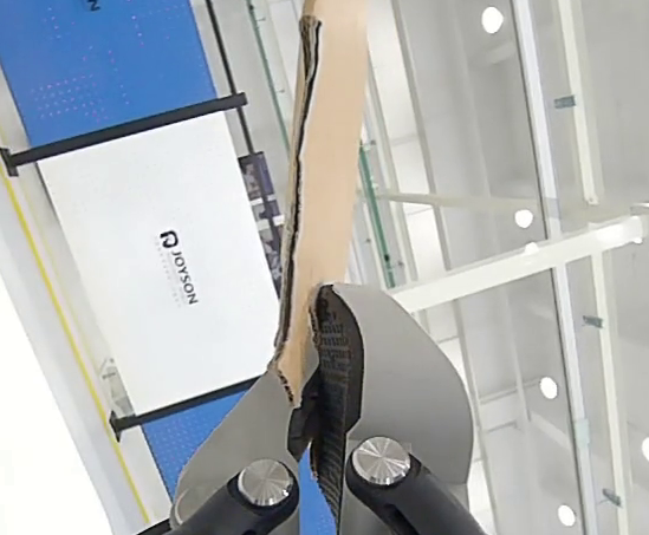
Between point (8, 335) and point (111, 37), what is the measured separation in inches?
108.15

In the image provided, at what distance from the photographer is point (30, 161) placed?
112.40 inches

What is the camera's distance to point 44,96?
9.130 ft

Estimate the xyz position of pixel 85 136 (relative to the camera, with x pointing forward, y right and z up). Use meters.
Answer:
(2.860, -1.191, 0.630)

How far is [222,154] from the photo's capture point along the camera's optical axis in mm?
2969

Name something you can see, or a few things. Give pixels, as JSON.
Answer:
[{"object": "carton", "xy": [331, 54]}]

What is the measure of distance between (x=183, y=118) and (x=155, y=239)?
62.3cm

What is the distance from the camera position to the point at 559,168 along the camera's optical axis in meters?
3.907

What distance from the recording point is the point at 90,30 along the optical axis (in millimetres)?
2770

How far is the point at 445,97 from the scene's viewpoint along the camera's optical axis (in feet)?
15.790

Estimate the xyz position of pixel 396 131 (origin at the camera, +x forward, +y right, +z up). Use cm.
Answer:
(503.9, 56.9, 116.7)

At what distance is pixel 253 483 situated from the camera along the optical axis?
84mm

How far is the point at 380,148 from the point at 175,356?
110.80 inches

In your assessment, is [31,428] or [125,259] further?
[125,259]

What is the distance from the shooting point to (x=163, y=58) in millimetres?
2856

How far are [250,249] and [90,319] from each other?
890mm
